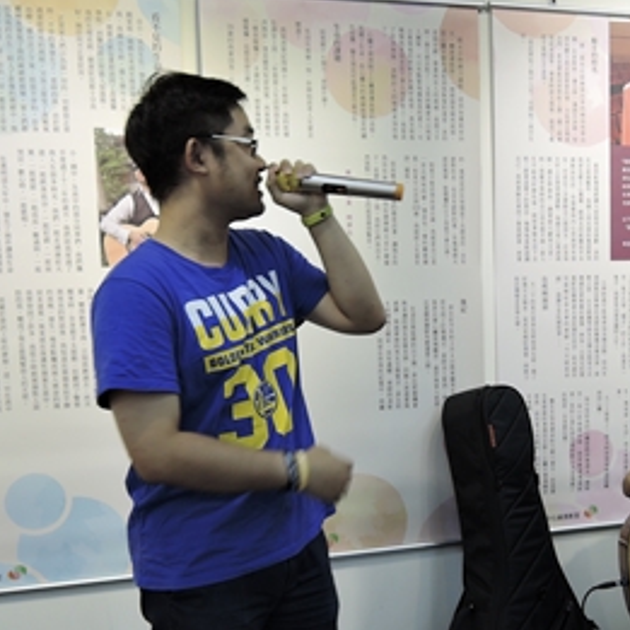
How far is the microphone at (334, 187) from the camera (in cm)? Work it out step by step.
Opposite edges: (279, 181), (403, 190)
True span across the view ≈ 22.2 cm
Span in pixels = √((403 − 279)² + (190 − 181)²) = 124 px
Focal length ≈ 880 px
Depth = focal length × true span ÷ span in pixels = 880 × 22.2 ÷ 124 = 157.5 cm
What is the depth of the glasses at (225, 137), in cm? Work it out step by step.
Opposite edges: (201, 136), (258, 155)
True span across the view ≈ 10.5 cm
Span in pixels = √((258 − 201)² + (155 − 136)²) = 60 px
Depth = focal length × true span ÷ span in pixels = 880 × 10.5 ÷ 60 = 154.0 cm
